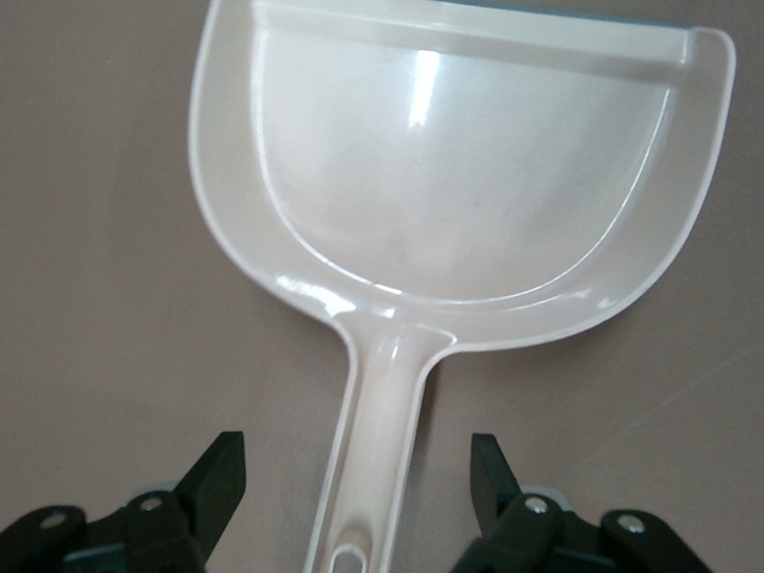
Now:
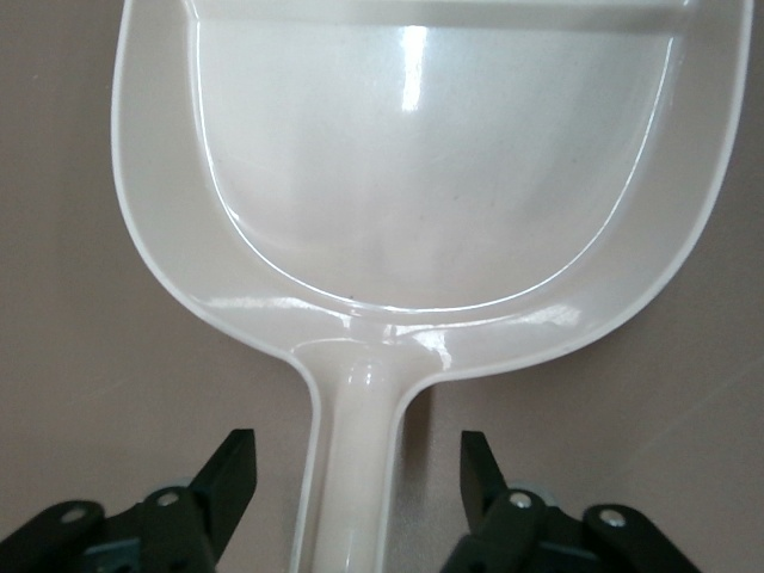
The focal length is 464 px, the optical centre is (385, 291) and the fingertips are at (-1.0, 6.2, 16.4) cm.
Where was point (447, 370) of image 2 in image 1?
[462, 343]
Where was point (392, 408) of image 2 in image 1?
[415, 373]
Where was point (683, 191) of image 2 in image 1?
[668, 217]
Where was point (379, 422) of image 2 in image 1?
[403, 386]
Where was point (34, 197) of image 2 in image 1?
[95, 169]
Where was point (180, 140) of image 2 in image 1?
[239, 131]
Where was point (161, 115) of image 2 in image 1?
[227, 107]
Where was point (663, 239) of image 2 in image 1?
[647, 255]
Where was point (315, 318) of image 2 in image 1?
[345, 296]
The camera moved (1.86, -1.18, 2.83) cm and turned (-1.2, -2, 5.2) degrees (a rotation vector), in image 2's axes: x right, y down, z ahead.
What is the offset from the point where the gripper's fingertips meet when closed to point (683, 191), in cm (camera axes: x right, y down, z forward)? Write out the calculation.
Match in image 1: (668, 217)
Lens distortion: small
With the camera's turn undone = (668, 217) rotated by (1.2, 2, -5.2) degrees = (683, 178)
Disparity in y = 178 - 191 = -13 px
Pixels from centre = 178 - 291 = -113 px
Depth = (focal length · move down - pixels from centre · move ahead) / disparity = (464 · (-1.18) - (-113) · 2.83) / (-13) = (-547.52 - (-319.79)) / (-13) = -227.73 / (-13) = 17.5 cm
Right of the camera ≈ 11.4 cm
Down from the camera ≈ -3.8 cm
Offset = (right, down, depth) - fingertips = (11.4, -3.8, 17.5) - (-1.0, 6.2, 16.4) = (12.4, -10.0, 1.1) cm
Is that point where the fingertips would close? no
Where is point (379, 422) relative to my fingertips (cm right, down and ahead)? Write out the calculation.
Match in image 1: (403, 386)
Lens distortion: small
With the camera's turn undone = (403, 386) rotated by (1.2, 2, -5.2) degrees = (427, 373)
Disparity in y = 373 - 422 = -49 px
Pixels from centre = 373 - 291 = 82 px
Depth = (focal length · move down - pixels from centre · move ahead) / disparity = (464 · (-1.18) - 82 · 2.83) / (-49) = (-547.52 - 232.06) / (-49) = -779.58 / (-49) = 15.9 cm
Right of the camera = (x - centre x) · depth / focal length = (379 - 385) · 15.9 / 464 = -0.2 cm
Down from the camera = (y - centre y) · depth / focal length = (422 - 291) · 15.9 / 464 = 4.5 cm
Offset = (right, down, depth) - fingertips = (-0.2, 4.5, 15.9) - (-1.0, 6.2, 16.4) = (0.8, -1.7, -0.5) cm
Is that point where the fingertips would close? maybe
